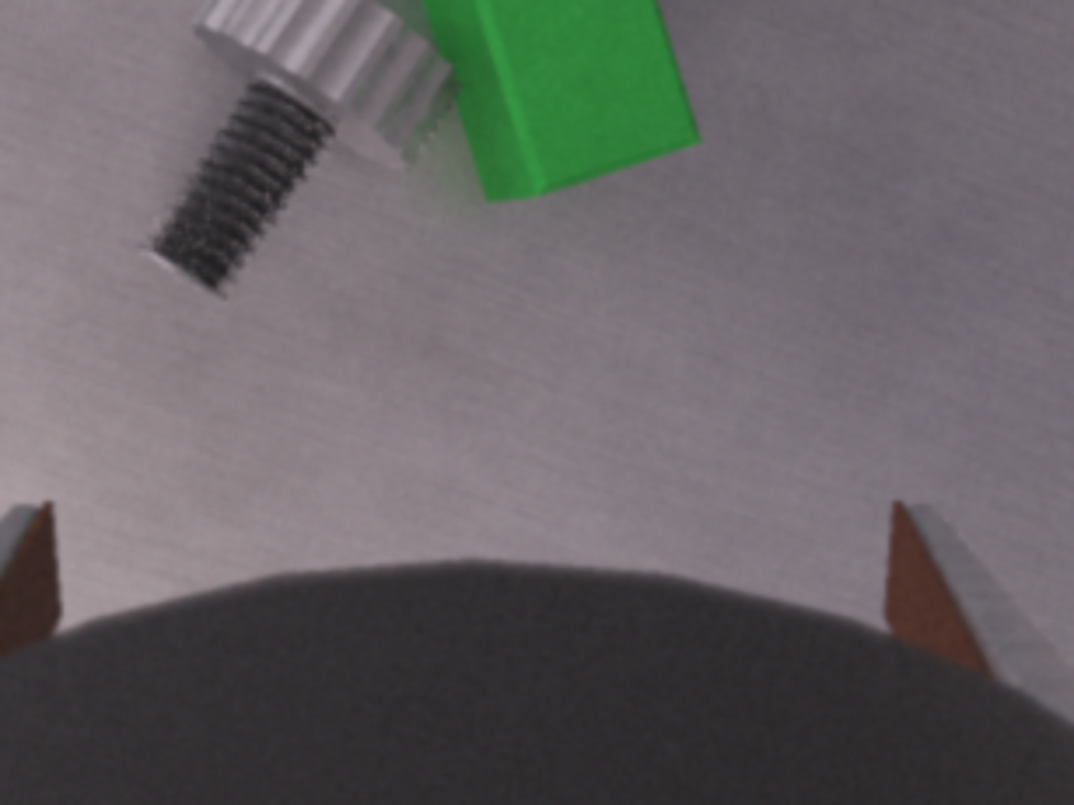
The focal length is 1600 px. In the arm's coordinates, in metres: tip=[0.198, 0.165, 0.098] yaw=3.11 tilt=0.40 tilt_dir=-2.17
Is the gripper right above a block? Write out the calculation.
Block: pixel (557, 50)
Going straight down, the gripper lands at: (300, 406)
Offset right in the image ≈ 0.032 m
Offset up in the image ≈ 0.053 m
Image right, in the arm's axes = (cos(yaw), sin(yaw)) = (cos(3.11), sin(3.11)) = (-1.000, 0.032)
Image up, in the arm's axes = (-sin(yaw), cos(yaw)) = (-0.032, -1.000)
Move = offset right * image right + offset up * image up = 0.032 * (-1.000, 0.032) + 0.053 * (-0.032, -1.000) = (-0.034, -0.052) m
New position = tip + move = (0.198, 0.165) + (-0.034, -0.052) = (0.164, 0.113) m
Distance to move = sqrt((-0.034)^2 + (-0.052)^2) = 0.062 m
Lined up (within 0.02 m)? 0.062 >= 0.02, so no
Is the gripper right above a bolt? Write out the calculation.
Bolt: pixel (295, 103)
Going straight down, the gripper lands at: (300, 406)
Offset right in the image ≈ -0.004 m
Offset up in the image ≈ 0.046 m
Image right, in the arm's axes = (cos(yaw), sin(yaw)) = (cos(3.11), sin(3.11)) = (-1.000, 0.032)
Image up, in the arm's axes = (-sin(yaw), cos(yaw)) = (-0.032, -1.000)
Move = offset right * image right + offset up * image up = -0.004 * (-1.000, 0.032) + 0.046 * (-0.032, -1.000) = (0.003, -0.046) m
New position = tip + move = (0.198, 0.165) + (0.003, -0.046) = (0.201, 0.119) m
Distance to move = sqrt(0.003^2 + (-0.046)^2) = 0.046 m
Lined up (within 0.02 m)? 0.046 >= 0.02, so no
